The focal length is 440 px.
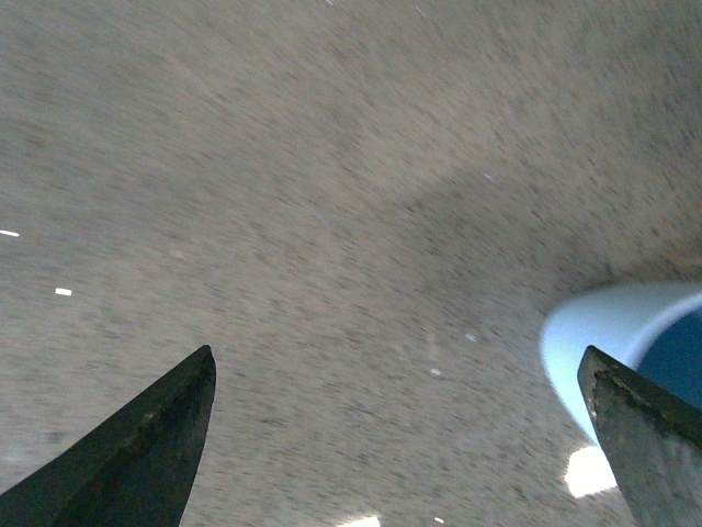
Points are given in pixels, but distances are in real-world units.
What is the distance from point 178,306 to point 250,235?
0.061 meters

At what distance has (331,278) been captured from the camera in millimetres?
248

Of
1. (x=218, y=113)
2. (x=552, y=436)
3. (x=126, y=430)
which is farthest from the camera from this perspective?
(x=218, y=113)

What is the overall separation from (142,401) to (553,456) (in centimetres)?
22.7

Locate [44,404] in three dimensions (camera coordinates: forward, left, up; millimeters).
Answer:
(270, 191, -84)

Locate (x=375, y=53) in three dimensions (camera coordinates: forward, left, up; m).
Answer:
(0.246, -0.014, 0.122)

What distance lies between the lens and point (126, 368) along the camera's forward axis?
264mm

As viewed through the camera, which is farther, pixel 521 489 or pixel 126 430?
pixel 521 489

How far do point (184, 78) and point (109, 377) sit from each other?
18.6 cm

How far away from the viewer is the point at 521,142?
0.774 ft

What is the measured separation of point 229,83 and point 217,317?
0.138 metres

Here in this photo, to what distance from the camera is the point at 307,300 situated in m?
0.250

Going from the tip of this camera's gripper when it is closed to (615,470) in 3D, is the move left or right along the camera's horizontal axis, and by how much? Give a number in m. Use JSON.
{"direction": "right", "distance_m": 0.046}

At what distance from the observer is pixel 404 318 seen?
24.3 centimetres

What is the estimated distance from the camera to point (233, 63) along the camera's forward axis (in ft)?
0.840

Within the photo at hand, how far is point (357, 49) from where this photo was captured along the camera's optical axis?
24.7 centimetres

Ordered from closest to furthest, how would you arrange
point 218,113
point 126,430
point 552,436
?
point 126,430 → point 552,436 → point 218,113

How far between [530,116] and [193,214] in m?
0.198

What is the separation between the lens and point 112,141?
26.5 cm

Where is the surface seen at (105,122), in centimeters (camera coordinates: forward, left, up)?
(26.6, 15.0, 9.0)

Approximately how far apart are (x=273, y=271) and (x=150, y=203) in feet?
0.284

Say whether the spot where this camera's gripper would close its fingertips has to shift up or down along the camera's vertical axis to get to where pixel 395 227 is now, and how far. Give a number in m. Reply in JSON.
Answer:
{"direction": "up", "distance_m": 0.045}

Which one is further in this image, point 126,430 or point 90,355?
point 90,355

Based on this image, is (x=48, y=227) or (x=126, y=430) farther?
(x=48, y=227)

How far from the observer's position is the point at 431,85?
0.794ft

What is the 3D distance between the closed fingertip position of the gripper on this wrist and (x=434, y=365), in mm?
148

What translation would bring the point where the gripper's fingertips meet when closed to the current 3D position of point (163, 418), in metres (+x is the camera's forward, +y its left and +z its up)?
(-0.025, 0.042, -0.005)
